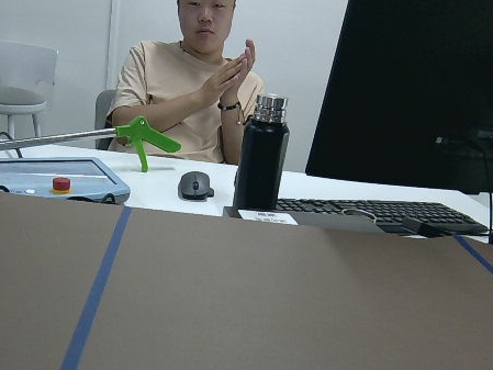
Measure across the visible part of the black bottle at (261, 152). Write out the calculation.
Actual size ≈ 6.5 cm
Edges: (242, 149), (284, 156)
Size in the image = √((284 − 242)² + (156 − 149)²) = 43 px
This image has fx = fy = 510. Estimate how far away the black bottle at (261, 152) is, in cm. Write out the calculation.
Depth = focal length × actual size ÷ size in the image = 510 × 6.5 ÷ 43 = 77.1 cm
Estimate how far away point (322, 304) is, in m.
0.432
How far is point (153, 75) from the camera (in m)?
1.542
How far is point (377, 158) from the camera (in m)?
0.709
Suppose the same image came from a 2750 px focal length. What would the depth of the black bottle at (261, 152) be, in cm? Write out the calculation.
Depth = focal length × actual size ÷ size in the image = 2750 × 6.5 ÷ 43 = 415.7 cm
